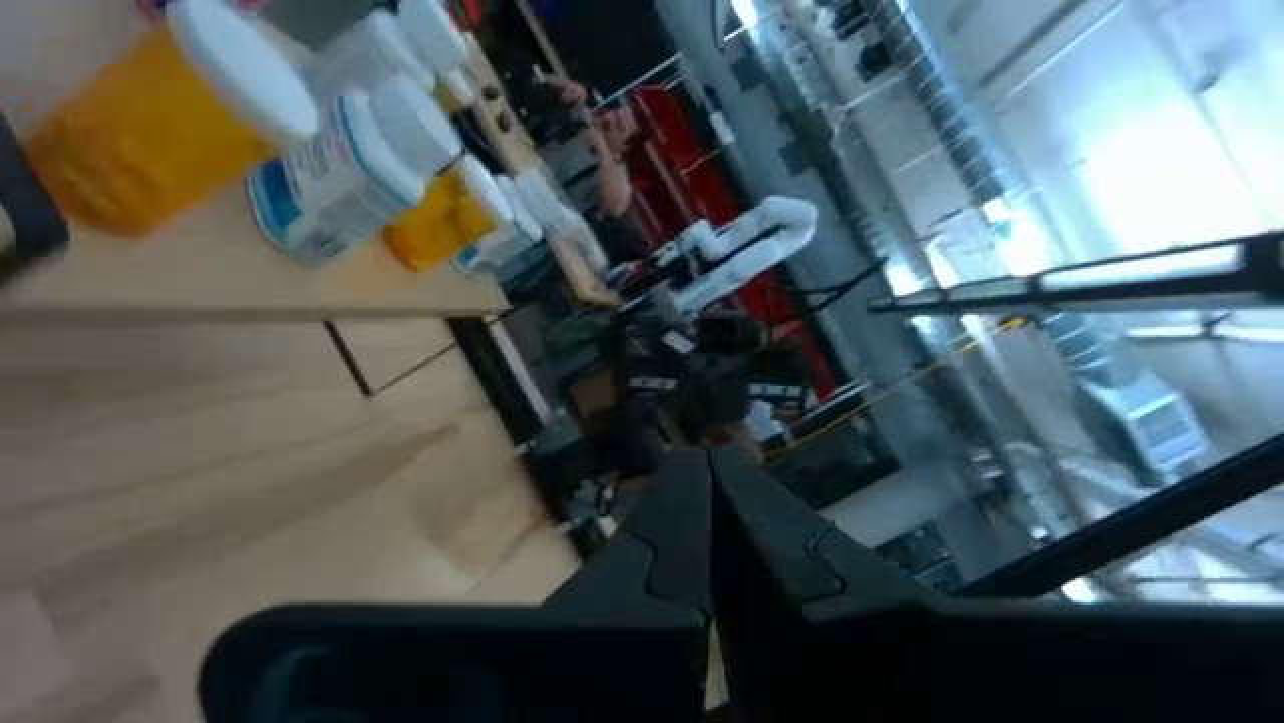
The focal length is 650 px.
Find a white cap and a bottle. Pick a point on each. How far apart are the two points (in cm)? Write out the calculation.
White cap: at (416, 129), depth ≈ 26.2 cm
Bottle: at (346, 183), depth ≈ 25.9 cm
Difference in the image plane ≈ 3.5 cm
Depth difference = 26.2 - 25.9 = 0.3 cm
Straight-line distance = sqrt(difference in the image plane^2 + depth difference^2) = sqrt(3.5^2 + 0.3^2) = 3.5 cm
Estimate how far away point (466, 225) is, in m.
0.373
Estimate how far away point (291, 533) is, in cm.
39.7
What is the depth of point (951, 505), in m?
4.676
